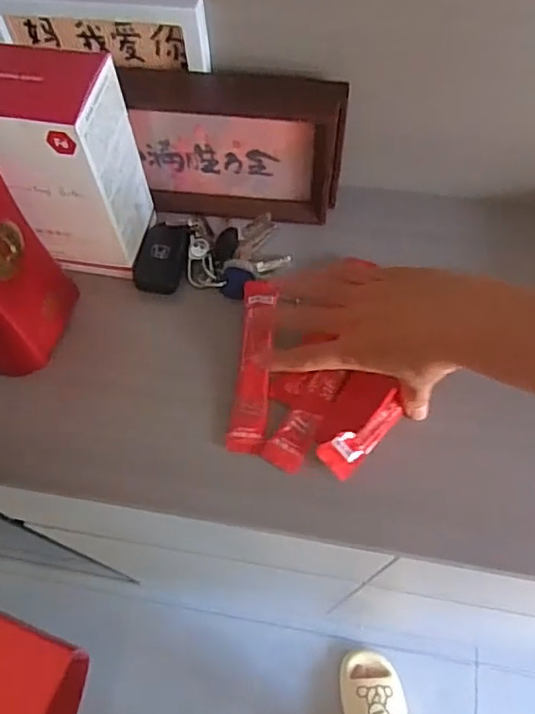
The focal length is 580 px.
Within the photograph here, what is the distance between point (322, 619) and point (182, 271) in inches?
39.49

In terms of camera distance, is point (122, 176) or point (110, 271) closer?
point (122, 176)

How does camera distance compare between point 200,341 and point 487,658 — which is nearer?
point 200,341

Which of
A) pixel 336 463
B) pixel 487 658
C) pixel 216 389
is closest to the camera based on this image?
pixel 336 463

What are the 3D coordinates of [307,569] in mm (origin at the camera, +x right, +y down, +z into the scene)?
(89, 473, 1295)

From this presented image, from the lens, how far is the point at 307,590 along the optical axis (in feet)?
4.194

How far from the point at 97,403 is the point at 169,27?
29.5 cm

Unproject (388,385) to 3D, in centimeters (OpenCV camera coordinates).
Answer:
(9.1, 2.1, 43.9)

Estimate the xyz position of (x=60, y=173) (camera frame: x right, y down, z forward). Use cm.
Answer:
(-14.6, -12.9, 40.8)

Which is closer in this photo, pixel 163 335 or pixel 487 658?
pixel 163 335

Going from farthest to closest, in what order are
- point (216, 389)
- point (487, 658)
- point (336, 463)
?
point (487, 658) → point (216, 389) → point (336, 463)

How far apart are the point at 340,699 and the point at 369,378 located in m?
1.041

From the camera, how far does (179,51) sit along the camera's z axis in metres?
0.457

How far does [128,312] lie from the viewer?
1.657 feet

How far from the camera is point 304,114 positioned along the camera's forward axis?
45.4 centimetres

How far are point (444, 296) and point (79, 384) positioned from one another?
0.989 feet

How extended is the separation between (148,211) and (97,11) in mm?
154

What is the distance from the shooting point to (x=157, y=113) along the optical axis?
0.486 m

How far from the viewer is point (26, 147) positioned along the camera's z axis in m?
0.391

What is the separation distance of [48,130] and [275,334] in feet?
0.726

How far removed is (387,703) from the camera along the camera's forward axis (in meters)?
1.144

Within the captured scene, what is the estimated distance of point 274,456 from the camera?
439 mm

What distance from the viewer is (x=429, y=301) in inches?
14.00
